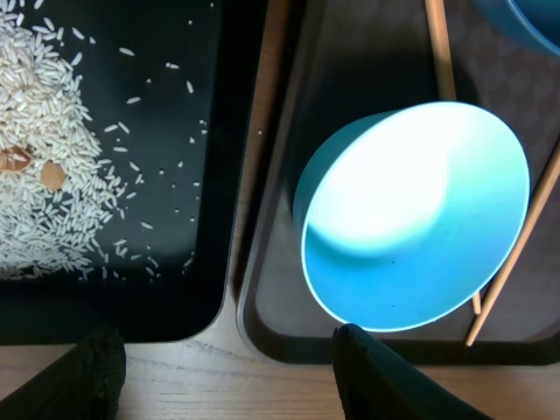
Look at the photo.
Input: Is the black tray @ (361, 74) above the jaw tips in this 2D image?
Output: Yes
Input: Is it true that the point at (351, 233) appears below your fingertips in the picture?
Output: No
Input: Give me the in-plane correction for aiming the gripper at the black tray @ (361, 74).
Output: Right 7.2 cm; up 4.9 cm
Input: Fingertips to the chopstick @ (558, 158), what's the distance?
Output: 26.2 cm
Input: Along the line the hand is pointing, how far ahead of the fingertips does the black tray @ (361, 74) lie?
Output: 13.9 cm
